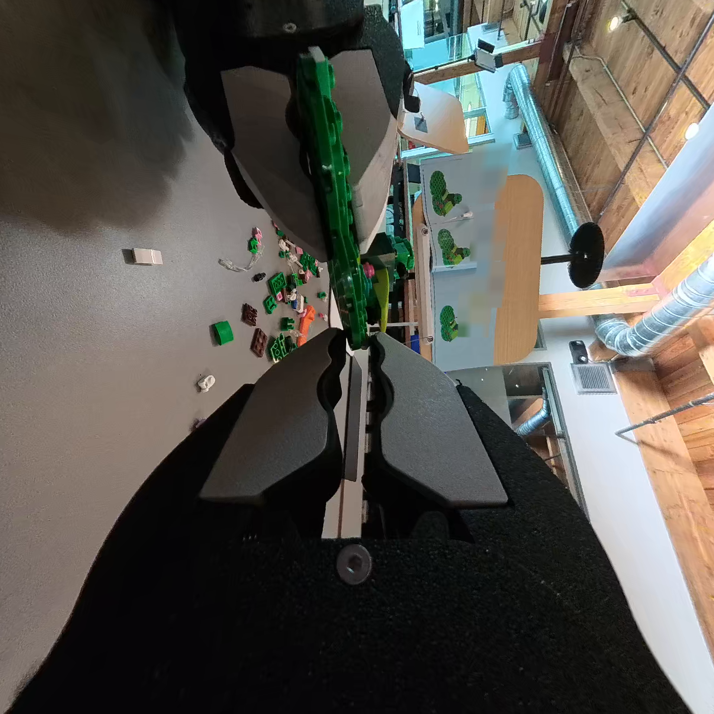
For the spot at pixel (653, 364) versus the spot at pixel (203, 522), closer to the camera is the spot at pixel (203, 522).
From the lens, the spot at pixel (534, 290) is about 57 centimeters away.
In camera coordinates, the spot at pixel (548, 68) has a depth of 486 centimeters.
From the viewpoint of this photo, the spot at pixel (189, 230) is 21 centimeters away.
